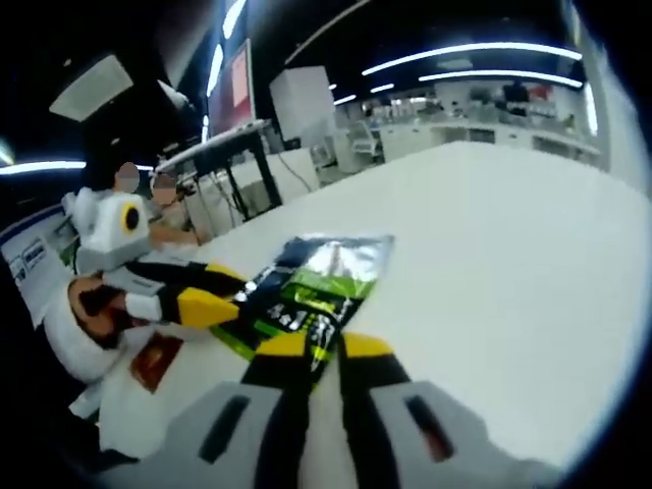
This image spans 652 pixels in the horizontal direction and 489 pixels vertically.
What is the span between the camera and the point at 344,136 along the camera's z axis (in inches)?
129.18

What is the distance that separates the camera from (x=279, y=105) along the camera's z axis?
13.210 ft

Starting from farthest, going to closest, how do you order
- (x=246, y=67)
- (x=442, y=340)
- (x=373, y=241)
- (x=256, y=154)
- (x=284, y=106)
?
(x=284, y=106)
(x=256, y=154)
(x=246, y=67)
(x=373, y=241)
(x=442, y=340)

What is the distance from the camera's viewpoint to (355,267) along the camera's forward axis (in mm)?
190

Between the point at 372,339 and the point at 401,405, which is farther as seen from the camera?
the point at 372,339

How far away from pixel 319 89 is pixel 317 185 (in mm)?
3256

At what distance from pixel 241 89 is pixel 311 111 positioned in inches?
165.44

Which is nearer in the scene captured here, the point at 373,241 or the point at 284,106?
the point at 373,241

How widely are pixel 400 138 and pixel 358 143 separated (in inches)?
37.47

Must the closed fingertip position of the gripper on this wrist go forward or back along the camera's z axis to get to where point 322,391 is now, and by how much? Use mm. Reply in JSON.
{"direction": "back", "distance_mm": 28}

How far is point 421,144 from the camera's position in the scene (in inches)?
86.55

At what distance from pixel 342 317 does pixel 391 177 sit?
341 millimetres

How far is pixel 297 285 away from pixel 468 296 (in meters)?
0.139

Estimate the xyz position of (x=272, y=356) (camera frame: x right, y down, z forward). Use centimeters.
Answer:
(-2.5, 5.4, 8.8)

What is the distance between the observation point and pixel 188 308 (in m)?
0.128

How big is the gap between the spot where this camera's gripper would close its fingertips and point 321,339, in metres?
0.016

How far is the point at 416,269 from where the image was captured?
16.7cm

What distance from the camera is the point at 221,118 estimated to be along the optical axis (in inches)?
20.33

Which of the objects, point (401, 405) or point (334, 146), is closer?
point (401, 405)

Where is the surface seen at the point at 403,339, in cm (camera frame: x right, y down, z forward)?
(4.8, 6.1, 11.6)

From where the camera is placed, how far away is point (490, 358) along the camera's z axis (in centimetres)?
8.1

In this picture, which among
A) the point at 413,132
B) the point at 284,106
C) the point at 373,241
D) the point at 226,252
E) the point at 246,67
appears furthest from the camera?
the point at 284,106

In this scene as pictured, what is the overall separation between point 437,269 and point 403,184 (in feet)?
0.767

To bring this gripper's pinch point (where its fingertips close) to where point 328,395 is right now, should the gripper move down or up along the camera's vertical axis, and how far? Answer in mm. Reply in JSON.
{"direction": "down", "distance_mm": 31}

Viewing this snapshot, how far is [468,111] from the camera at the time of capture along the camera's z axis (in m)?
3.352

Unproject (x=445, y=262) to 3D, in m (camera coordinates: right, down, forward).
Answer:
(0.103, 0.018, 0.163)

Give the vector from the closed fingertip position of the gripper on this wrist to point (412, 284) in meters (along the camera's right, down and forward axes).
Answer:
(0.056, -0.022, 0.027)
